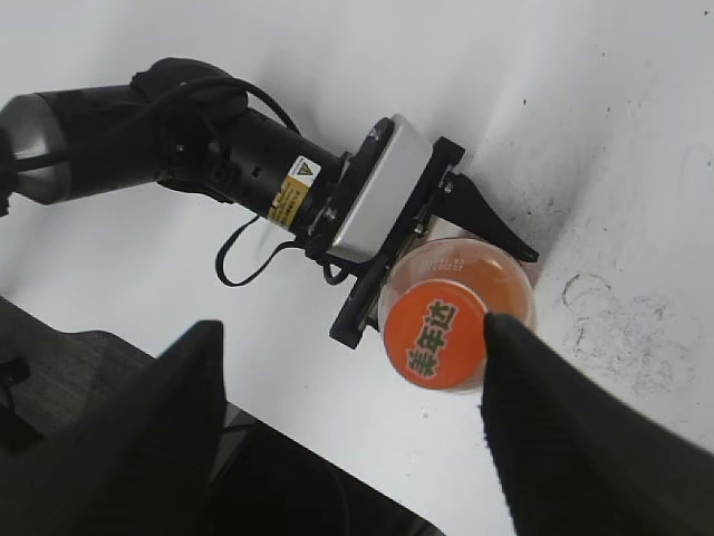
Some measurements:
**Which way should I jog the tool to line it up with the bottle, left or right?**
right

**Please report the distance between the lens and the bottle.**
150 mm

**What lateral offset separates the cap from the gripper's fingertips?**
right 22 mm

